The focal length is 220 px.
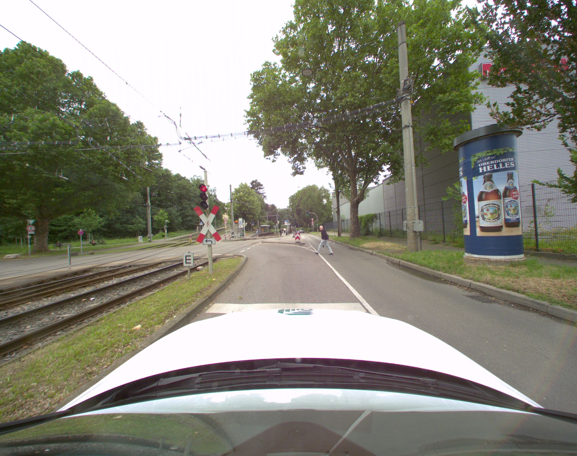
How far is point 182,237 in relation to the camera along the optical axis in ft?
177

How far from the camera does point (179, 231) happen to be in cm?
6296

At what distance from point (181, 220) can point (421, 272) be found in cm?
7410

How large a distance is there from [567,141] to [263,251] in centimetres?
1368

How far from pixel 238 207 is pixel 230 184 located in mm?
12925

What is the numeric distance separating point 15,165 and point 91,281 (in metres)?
19.9

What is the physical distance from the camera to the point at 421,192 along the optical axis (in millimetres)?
20135

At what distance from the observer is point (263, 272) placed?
25.0ft

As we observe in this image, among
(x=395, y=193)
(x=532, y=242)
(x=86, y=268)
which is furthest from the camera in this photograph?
(x=395, y=193)

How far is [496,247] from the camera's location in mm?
6425

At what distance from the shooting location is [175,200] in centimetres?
6416

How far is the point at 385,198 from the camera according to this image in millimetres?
28349

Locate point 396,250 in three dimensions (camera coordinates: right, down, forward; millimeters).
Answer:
(5784, 1330, 12029)

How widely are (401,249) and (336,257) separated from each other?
406 cm

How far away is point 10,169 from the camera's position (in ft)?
66.7

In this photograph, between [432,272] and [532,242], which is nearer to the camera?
[432,272]

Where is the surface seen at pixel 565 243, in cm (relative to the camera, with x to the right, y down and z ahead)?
(939, 58, 742)

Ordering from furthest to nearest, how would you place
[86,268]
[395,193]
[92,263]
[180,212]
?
[180,212] → [395,193] → [92,263] → [86,268]

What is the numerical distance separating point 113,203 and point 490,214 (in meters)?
37.4

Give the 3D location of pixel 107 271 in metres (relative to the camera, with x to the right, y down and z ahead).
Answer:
(-9.00, 2.13, 10.50)

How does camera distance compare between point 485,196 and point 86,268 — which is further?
point 86,268

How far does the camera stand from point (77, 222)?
39.0m

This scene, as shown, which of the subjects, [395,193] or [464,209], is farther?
[395,193]
